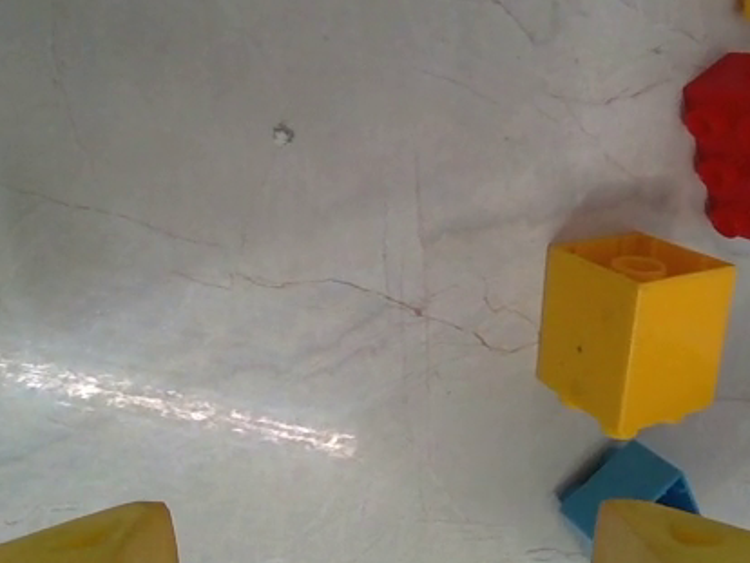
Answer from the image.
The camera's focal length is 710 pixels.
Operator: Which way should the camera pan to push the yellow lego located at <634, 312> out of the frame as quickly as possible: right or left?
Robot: left
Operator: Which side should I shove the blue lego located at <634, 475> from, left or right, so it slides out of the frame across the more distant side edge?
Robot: right
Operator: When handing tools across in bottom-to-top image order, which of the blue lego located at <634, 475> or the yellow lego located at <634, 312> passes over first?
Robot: the blue lego
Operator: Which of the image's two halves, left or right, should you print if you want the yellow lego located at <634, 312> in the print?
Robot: right
